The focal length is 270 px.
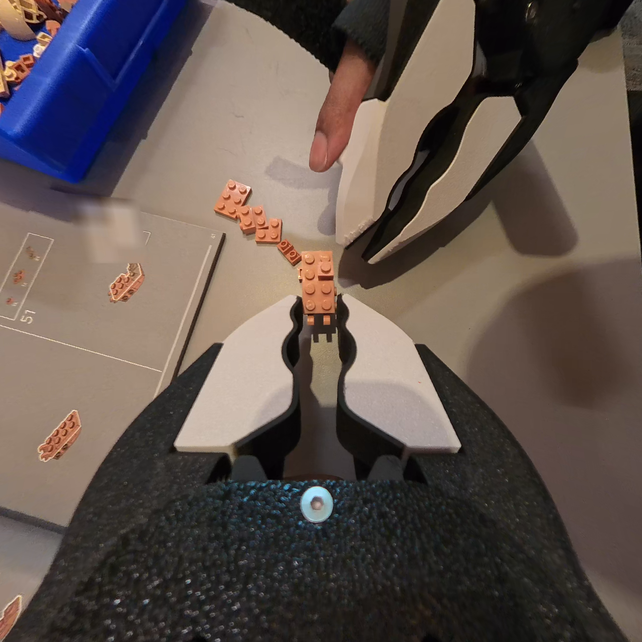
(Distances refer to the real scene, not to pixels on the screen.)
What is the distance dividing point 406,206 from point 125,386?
182 millimetres

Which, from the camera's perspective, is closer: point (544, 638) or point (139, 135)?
point (544, 638)

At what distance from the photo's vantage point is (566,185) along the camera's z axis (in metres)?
0.180

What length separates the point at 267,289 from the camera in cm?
16.9

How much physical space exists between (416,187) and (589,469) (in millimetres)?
180

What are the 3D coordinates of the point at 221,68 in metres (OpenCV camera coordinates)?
(-0.073, -0.186, 0.198)

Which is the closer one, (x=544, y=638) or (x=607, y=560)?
(x=544, y=638)

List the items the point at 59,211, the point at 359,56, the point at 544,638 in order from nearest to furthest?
the point at 544,638 < the point at 359,56 < the point at 59,211

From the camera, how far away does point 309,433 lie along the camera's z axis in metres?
0.154

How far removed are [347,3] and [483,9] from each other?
49 mm

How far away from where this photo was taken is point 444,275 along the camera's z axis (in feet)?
0.559

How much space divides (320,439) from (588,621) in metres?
0.122

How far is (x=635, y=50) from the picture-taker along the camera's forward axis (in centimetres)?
120.0

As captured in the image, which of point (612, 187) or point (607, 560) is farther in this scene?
point (612, 187)

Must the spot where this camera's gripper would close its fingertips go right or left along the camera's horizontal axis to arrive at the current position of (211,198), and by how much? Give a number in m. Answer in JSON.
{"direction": "left", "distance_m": 0.072}

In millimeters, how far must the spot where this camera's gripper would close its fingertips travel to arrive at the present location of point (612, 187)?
214

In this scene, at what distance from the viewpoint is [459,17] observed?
91 millimetres

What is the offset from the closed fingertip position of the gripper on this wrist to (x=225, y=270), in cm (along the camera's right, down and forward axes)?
(-6.0, -2.2, 2.9)

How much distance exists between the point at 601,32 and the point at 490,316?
0.241m

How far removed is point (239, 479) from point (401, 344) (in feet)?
0.209

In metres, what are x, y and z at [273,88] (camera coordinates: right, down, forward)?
(-0.035, -0.169, 0.195)

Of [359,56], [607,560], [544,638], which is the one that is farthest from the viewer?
[607,560]

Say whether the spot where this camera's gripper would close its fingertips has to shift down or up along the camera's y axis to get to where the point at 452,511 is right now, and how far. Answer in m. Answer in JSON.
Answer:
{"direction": "down", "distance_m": 0.045}

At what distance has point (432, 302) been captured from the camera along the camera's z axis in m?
0.167

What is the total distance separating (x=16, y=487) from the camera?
145mm

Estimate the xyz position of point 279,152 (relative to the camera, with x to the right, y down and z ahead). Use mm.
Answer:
(-29, -117, 186)

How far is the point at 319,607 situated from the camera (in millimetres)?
38
